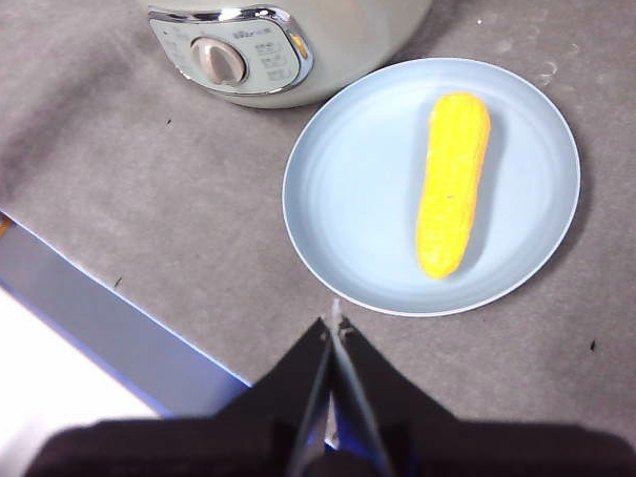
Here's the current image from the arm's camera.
Prompt: From the camera's point of view, which is nearer: the corn at (451, 184) or the plate at (335, 186)?
Response: corn

Prompt: For the log: distance between the plate at (335, 186) and the steamer at (335, 28), in inches? Just the number.
Response: 4.4

Prompt: Tell me the distance from the camera to the steamer at (335, 28). Give it in inches. Just the number.
Response: 12.8

Prompt: What distance separates pixel (309, 133) from the camera, in inches? Just the number.
Response: 14.6

Prompt: Please tell me whether pixel (322, 117) or pixel (130, 21) is farther from the camera.
Response: pixel (130, 21)

Prompt: Range to pixel (5, 381), in inches? Just the number.
Response: 16.0

Prompt: Say which is more distant from the camera: pixel (107, 42) or pixel (450, 68).
Response: pixel (107, 42)

Prompt: How far is pixel (395, 29) from me, looking through this camera, in inches? Just the number.
Response: 13.9

